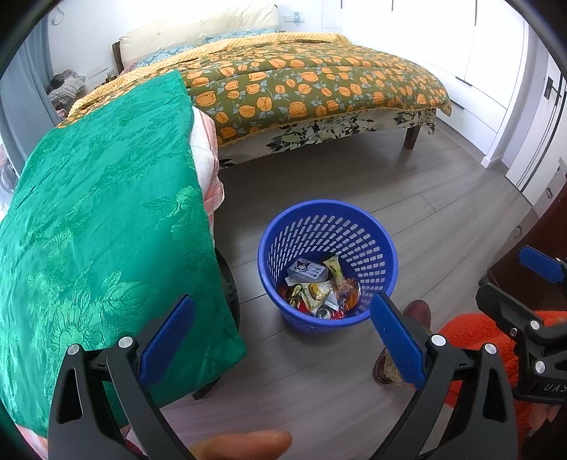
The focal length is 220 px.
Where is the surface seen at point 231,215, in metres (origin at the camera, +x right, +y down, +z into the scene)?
(-0.184, -0.077, 0.763)

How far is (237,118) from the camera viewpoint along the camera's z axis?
18.51 inches

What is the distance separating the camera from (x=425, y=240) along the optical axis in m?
0.680

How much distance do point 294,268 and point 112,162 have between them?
0.451 m

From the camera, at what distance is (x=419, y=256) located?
64.8 centimetres

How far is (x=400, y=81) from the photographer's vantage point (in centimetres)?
56.9

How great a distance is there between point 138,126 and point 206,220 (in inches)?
10.40

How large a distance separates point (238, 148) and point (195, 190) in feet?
1.743

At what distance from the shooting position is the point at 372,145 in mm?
1012

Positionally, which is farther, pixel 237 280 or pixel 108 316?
pixel 237 280

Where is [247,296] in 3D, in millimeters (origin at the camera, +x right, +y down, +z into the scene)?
(-102, 171, 601)

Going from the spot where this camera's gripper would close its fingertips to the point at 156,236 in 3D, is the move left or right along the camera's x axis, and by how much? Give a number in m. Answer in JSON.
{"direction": "left", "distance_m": 0.086}

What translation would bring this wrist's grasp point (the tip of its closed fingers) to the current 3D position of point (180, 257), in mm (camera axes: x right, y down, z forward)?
(-68, -21, 2)

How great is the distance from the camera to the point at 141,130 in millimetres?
245

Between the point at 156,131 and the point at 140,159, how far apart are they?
0.069 m

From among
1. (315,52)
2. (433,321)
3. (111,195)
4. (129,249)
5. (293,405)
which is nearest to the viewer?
(129,249)

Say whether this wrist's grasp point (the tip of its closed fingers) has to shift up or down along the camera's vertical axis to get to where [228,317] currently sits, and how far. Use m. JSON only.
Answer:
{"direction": "down", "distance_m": 0.035}

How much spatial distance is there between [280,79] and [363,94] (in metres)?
0.258

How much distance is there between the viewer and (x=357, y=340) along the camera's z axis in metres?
0.523

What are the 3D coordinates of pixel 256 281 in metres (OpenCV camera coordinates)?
(-0.079, 0.131, 0.625)

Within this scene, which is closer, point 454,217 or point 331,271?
point 331,271

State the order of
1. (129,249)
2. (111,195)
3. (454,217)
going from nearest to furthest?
(129,249) → (111,195) → (454,217)

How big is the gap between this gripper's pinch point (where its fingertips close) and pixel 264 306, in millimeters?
491

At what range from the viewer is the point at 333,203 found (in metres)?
0.433

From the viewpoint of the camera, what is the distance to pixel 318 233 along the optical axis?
1.662ft

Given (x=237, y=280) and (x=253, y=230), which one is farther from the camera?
(x=253, y=230)

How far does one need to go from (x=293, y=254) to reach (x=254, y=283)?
0.164 meters
